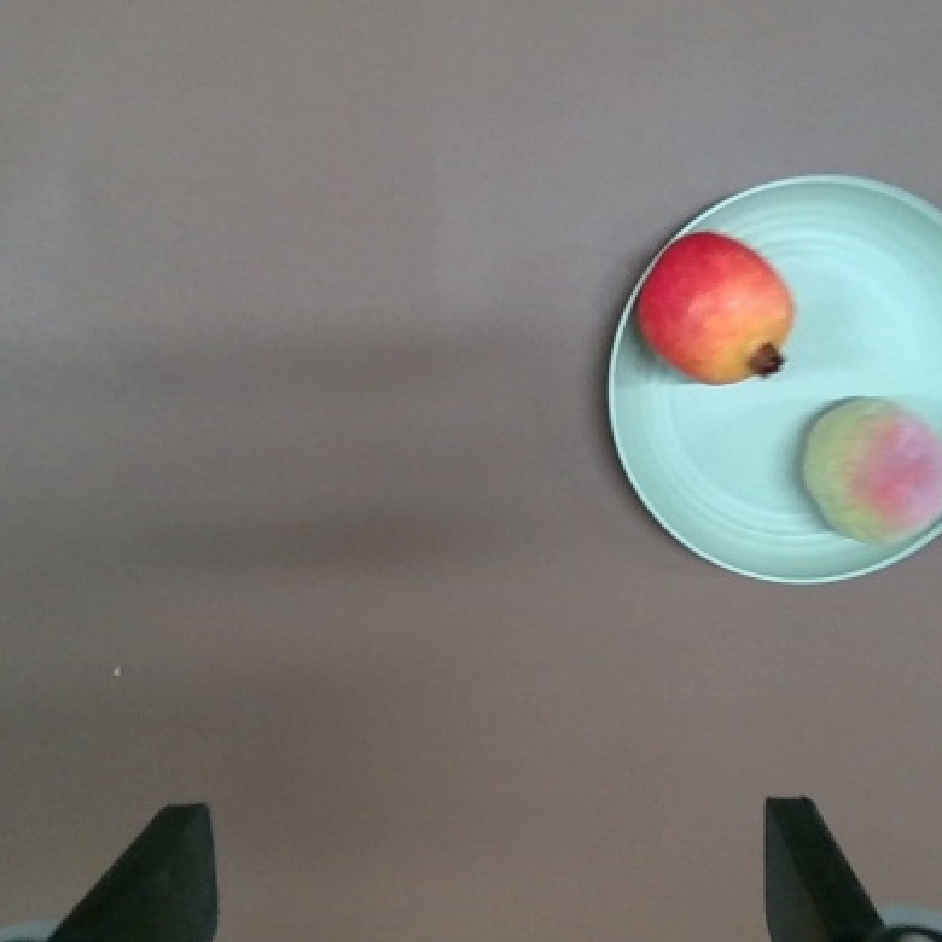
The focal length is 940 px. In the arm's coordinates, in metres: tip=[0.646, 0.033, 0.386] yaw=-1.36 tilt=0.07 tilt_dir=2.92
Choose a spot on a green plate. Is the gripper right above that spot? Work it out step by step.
Green plate: pixel (902, 303)
Where the gripper would land: (546, 456)
Offset right in the image ≈ 0.201 m
Offset up in the image ≈ 0.085 m
Image right, in the arm's axes = (cos(yaw), sin(yaw)) = (cos(-1.36), sin(-1.36)) = (0.209, -0.978)
Image up, in the arm's axes = (-sin(yaw), cos(yaw)) = (0.978, 0.209)
Move = offset right · image right + offset up · image up = 0.201 · (0.209, -0.978) + 0.085 · (0.978, 0.209) = (0.125, -0.179) m
New position = tip + move = (0.646, 0.033) + (0.125, -0.179) = (0.771, -0.146) m
Distance to move = √(0.125² + (-0.179)²) = 0.218 m
Lined up (within 0.02 m)? 0.218 ≥ 0.02, so no
